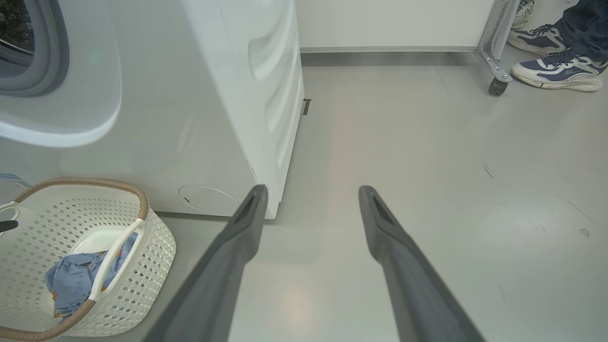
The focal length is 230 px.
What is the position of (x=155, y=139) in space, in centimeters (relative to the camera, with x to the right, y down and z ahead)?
(-19.1, -3.8, 29.7)

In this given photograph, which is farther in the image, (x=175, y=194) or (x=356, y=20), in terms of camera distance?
(x=356, y=20)

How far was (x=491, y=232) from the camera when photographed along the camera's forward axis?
0.43 m

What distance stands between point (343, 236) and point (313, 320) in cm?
15.2

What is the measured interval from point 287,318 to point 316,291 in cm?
6.2

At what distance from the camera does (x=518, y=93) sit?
0.70 metres

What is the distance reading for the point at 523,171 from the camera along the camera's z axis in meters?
0.52

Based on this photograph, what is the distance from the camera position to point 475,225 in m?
0.44

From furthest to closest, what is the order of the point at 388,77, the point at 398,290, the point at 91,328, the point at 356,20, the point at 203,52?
the point at 388,77 > the point at 356,20 > the point at 91,328 > the point at 203,52 > the point at 398,290

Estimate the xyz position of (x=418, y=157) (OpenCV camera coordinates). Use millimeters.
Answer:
(279, -27, 565)

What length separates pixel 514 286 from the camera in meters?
0.37

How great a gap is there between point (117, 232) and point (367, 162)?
0.58 metres

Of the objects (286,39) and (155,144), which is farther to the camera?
(286,39)

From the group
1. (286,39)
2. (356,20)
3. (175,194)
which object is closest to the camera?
(175,194)

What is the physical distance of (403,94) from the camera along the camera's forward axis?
0.73 meters

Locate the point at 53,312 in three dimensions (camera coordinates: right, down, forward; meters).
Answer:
(-0.437, 0.252, 0.376)

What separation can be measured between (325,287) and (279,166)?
232 mm

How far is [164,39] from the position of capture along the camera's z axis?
0.635 ft

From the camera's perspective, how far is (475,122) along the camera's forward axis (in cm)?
63.1

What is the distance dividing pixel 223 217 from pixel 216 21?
1.243 feet

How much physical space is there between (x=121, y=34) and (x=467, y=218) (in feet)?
1.93

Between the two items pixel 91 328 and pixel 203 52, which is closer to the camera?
pixel 203 52

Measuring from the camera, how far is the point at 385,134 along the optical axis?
24.54 inches
